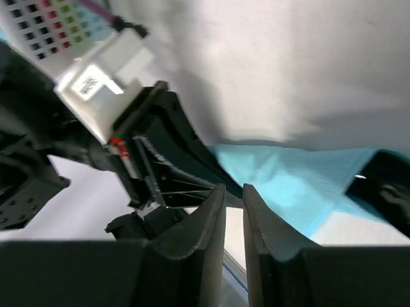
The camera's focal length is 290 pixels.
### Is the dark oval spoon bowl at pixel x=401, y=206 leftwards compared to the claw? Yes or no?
No.

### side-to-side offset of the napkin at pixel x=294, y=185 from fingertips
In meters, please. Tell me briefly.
Approximately 0.037 meters right.

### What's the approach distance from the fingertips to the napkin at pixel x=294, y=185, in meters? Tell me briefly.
Approximately 0.016 meters.

